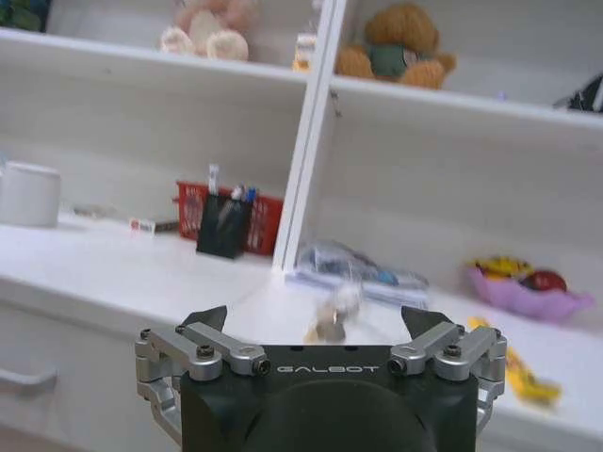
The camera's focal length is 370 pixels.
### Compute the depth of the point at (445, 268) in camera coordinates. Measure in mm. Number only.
836

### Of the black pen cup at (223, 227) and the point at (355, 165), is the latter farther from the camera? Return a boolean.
True

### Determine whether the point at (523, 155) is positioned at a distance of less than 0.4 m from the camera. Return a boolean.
False

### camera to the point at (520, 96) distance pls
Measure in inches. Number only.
31.4

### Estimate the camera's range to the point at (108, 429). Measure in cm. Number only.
35.3

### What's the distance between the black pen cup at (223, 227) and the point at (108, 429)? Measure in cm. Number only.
36.9

